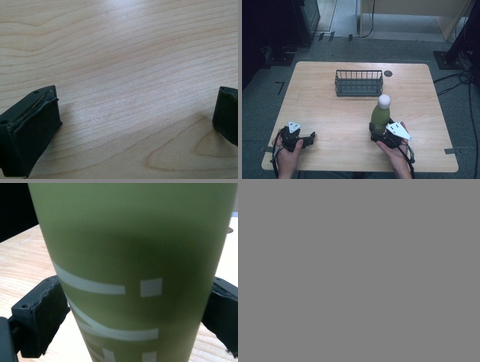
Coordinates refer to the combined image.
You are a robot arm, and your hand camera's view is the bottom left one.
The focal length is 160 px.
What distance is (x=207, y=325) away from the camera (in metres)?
0.081

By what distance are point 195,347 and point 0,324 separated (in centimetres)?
16.4

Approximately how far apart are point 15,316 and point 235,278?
10.50 inches

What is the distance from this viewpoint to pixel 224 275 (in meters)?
0.239

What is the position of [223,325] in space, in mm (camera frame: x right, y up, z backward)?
(47, -24, -73)

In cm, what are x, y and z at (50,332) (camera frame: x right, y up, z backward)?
(-3.2, -2.8, -7.5)

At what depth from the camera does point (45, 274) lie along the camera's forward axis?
297mm

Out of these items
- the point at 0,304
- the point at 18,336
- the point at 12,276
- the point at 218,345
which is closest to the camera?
the point at 18,336

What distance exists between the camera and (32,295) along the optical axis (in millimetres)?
72

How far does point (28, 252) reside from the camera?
0.381 metres

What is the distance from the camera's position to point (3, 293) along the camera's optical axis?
265 mm

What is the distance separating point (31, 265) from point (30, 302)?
30.1 centimetres

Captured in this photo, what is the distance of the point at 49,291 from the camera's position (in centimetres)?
7.5

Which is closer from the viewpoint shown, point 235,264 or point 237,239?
point 235,264

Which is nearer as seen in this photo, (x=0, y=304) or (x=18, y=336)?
(x=18, y=336)

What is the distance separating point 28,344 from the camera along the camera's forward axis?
6.7 centimetres

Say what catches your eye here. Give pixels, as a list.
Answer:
- bottle [134,257]
